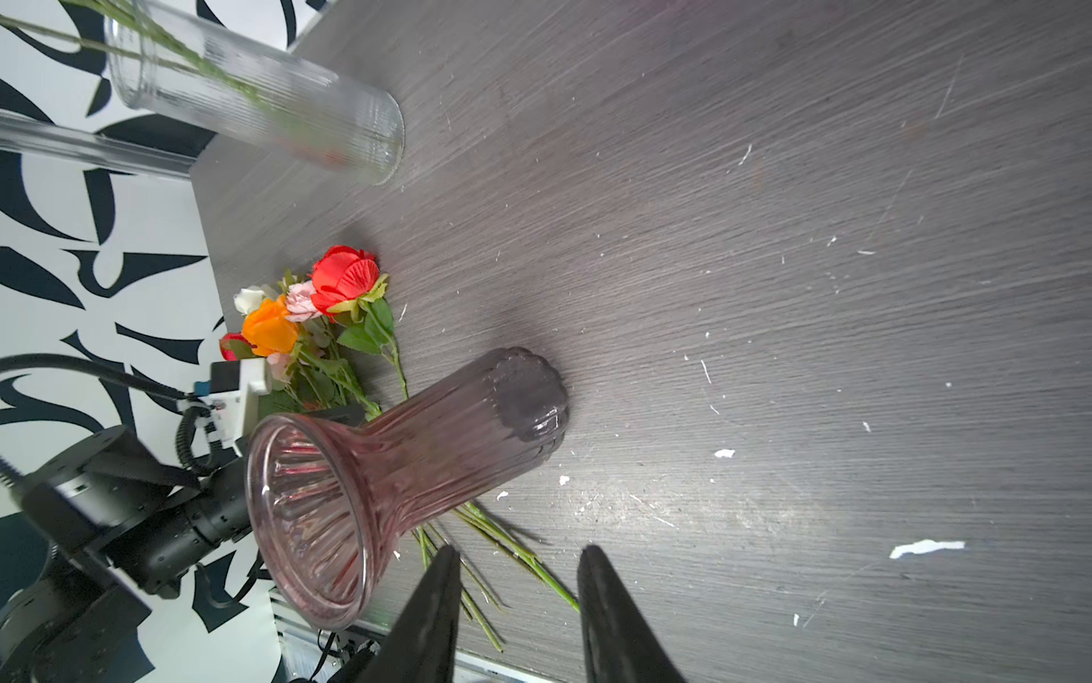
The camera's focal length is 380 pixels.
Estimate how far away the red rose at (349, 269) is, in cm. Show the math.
Actual size ~ 7.1 cm
Endpoints: (315, 292), (373, 255)
Size in the image = sqrt((373 - 315)**2 + (292 - 255)**2) = 69 px
Depth = focal length * actual size / size in the image = 380 * 7.1 / 69 = 39.1 cm
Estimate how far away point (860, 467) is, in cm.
23.7
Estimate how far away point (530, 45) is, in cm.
31.5
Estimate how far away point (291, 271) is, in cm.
53.3
